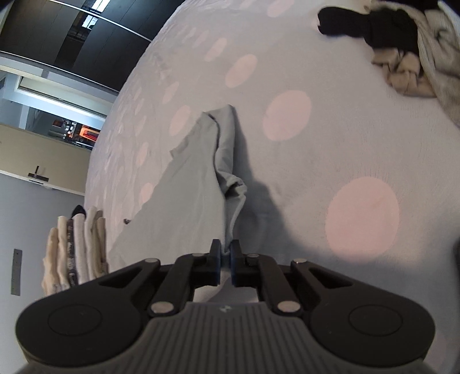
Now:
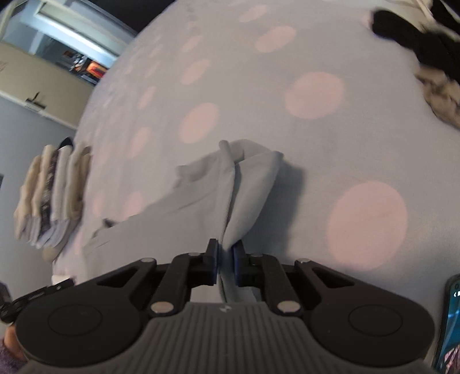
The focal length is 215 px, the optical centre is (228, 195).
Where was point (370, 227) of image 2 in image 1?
[365, 221]
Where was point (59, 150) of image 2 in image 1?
[73, 218]
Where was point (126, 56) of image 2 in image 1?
[113, 116]
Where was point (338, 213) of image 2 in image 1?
[333, 217]
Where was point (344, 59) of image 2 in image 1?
[304, 71]
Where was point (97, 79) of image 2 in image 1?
[92, 143]
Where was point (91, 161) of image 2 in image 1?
[105, 224]
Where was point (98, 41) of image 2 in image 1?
[83, 106]
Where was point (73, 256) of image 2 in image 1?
hidden
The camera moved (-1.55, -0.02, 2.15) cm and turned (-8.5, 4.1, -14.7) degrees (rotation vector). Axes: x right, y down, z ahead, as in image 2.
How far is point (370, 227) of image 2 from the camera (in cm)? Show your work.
In image 1: (365, 221)
Lens distortion: too large to triangulate
Depth ≈ 14.4 cm
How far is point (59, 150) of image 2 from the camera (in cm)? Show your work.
In image 1: (73, 218)
Lens distortion: too large to triangulate
Depth ≈ 56.2 cm
